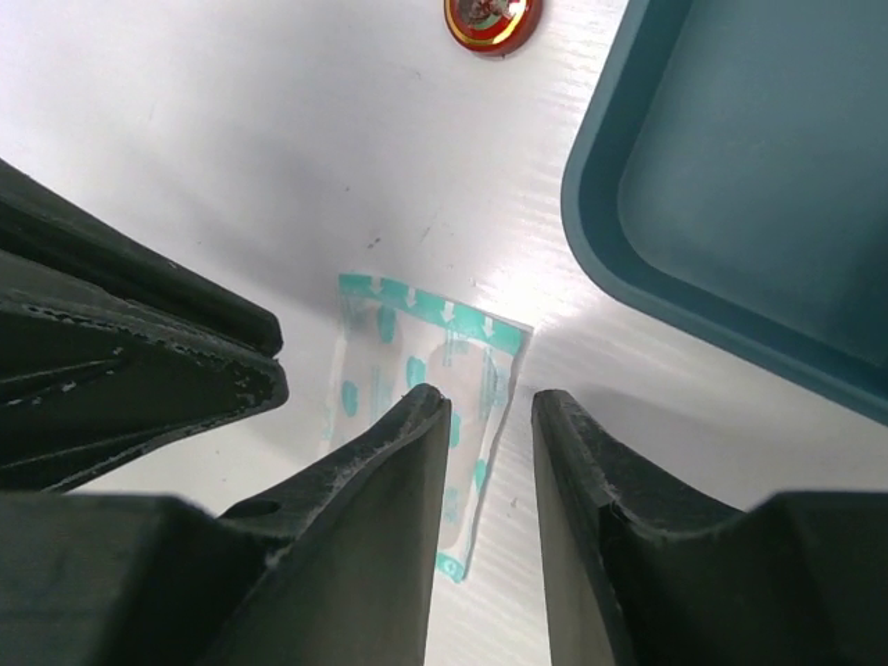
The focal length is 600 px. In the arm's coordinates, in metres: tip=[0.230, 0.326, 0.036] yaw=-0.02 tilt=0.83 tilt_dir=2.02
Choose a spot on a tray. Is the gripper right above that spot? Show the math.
Tray: at (820, 144)
Where the gripper would land: (528, 382)
Error right in the image ≈ 0.069 m
Error up in the image ≈ 0.061 m
Image right, in the arm's axes = (cos(yaw), sin(yaw)) = (cos(-0.02), sin(-0.02)) = (1.000, -0.020)
Image up, in the arm's axes = (-sin(yaw), cos(yaw)) = (0.020, 1.000)
Move = error right * image right + error up * image up = 0.069 * (1.000, -0.020) + 0.061 * (0.020, 1.000) = (0.070, 0.060) m
Target = tip + move = (0.230, 0.326) + (0.070, 0.060) = (0.300, 0.386) m
Distance to move = sqrt(0.070^2 + 0.060^2) = 0.092 m
Lined up (within 0.02 m)? 0.092 >= 0.02, so no
